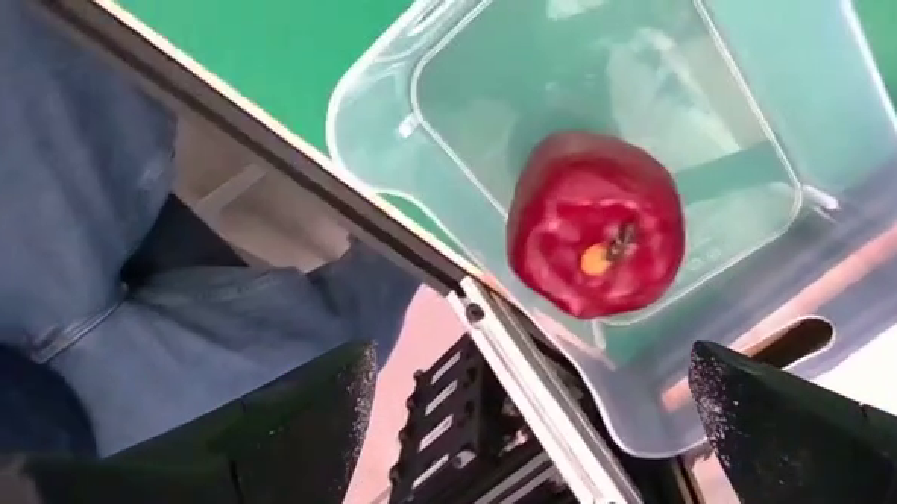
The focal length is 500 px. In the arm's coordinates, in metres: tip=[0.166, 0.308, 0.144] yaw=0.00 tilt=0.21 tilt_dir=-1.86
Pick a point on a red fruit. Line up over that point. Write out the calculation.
Red fruit: pixel (597, 237)
Spot straight below the gripper: (535, 230)
Error right in the picture ≈ 0.020 m
Error up in the picture ≈ 0.000 m
Picture right, in the arm's axes = (cos(yaw), sin(yaw)) = (cos(0.00), sin(0.00)) = (1.000, 0.000)
Picture up, in the arm's axes = (-sin(yaw), cos(yaw)) = (0.000, 1.000)
Move = error right * picture right + error up * picture up = 0.020 * (1.000, 0.000) + 0.000 * (0.000, 1.000) = (0.020, 0.000) m
New position = tip + move = (0.166, 0.308) + (0.020, 0.000) = (0.186, 0.308) m
Distance to move = sqrt(0.020^2 + 0.000^2) = 0.02000 m
Lined up before moving (within 0.02 m)? 0.02000 >= 0.02, so no
